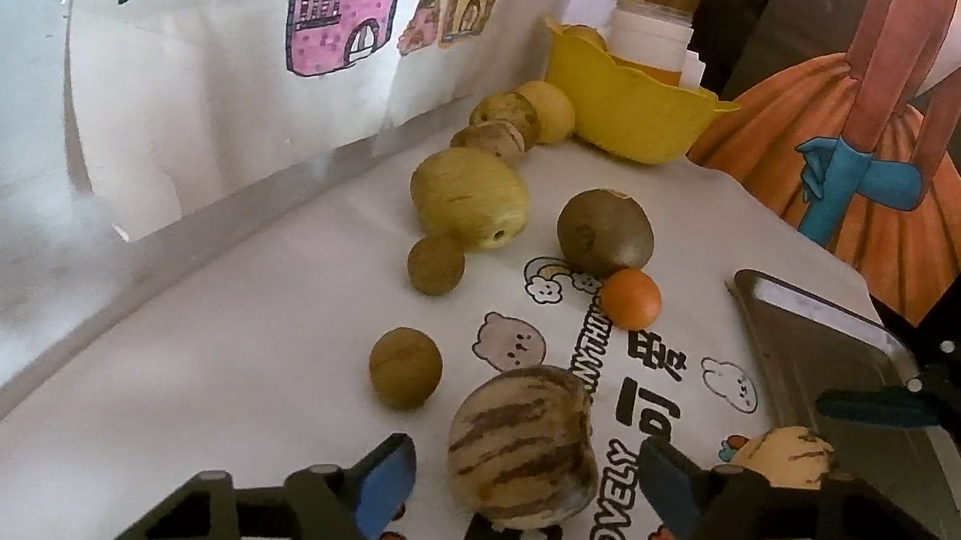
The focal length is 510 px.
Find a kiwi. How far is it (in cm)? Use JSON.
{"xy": [605, 234], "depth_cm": 27.2}
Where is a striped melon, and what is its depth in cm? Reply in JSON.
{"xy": [521, 461], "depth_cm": 13.5}
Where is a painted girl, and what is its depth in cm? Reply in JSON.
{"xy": [831, 143], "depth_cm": 71.8}
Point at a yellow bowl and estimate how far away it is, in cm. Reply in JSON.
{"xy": [639, 118], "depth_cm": 43.8}
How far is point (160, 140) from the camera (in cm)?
12.6
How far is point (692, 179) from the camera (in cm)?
54.1
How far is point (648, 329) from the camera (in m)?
0.285
